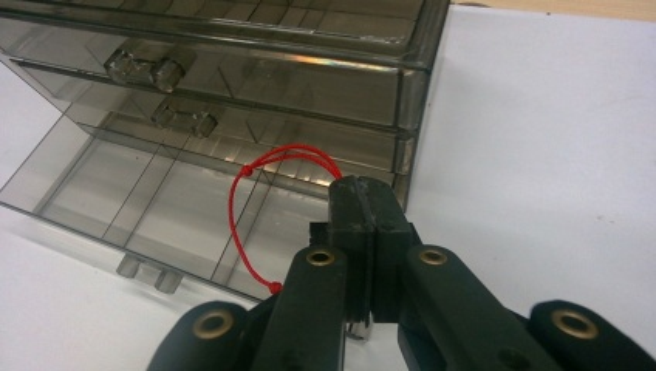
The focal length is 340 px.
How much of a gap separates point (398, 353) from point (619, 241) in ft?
0.408

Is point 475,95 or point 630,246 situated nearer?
point 630,246

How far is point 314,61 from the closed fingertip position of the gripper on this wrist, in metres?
0.050

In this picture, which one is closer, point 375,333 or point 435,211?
point 375,333

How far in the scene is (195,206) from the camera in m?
0.206

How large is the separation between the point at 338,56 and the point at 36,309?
0.706 ft

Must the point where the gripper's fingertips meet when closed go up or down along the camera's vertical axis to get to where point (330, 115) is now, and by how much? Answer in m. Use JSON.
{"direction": "up", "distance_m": 0.035}

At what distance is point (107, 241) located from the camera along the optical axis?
20.1 cm

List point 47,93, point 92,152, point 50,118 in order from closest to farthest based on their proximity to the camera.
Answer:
1. point 47,93
2. point 92,152
3. point 50,118

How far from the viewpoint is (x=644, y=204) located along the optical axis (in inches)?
6.87

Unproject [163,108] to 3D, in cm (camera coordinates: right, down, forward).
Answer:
(-8.5, -3.9, 17.3)

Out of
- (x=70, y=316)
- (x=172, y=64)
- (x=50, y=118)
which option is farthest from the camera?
(x=50, y=118)

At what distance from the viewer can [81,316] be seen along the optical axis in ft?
0.598

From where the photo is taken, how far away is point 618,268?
0.161m

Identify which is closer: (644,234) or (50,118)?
(644,234)

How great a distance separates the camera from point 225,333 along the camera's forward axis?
0.059 m

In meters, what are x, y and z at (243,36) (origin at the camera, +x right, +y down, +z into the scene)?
(-0.030, -0.053, 0.120)

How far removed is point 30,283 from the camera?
196 mm

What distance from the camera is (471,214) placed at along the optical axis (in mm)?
183

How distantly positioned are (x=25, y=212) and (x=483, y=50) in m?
0.320

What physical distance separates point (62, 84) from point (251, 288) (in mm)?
161

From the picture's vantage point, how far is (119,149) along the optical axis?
23.7cm

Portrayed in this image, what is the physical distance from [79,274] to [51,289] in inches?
0.65

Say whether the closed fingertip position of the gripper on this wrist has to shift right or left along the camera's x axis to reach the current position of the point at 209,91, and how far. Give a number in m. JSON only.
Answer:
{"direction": "left", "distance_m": 0.062}

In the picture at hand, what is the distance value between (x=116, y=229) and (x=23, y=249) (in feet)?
0.201

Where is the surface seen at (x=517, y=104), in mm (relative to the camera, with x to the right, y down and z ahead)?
(122, -52, 215)

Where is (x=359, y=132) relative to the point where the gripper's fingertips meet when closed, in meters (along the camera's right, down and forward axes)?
(0.004, -0.028, 0.025)
